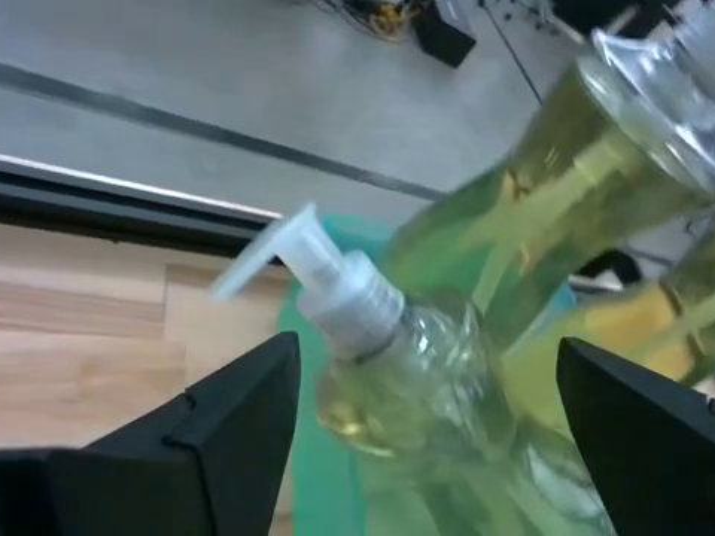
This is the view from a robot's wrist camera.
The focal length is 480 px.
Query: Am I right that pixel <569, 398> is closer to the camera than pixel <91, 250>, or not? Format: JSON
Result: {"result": true}
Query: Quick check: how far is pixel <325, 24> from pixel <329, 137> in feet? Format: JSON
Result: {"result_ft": 2.5}
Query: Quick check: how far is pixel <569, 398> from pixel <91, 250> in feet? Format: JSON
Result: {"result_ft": 0.7}
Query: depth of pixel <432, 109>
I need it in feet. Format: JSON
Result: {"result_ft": 7.5}
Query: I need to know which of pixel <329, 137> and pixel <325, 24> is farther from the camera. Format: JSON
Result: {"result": "pixel <325, 24>"}
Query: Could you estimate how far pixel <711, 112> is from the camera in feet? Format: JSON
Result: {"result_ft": 0.4}
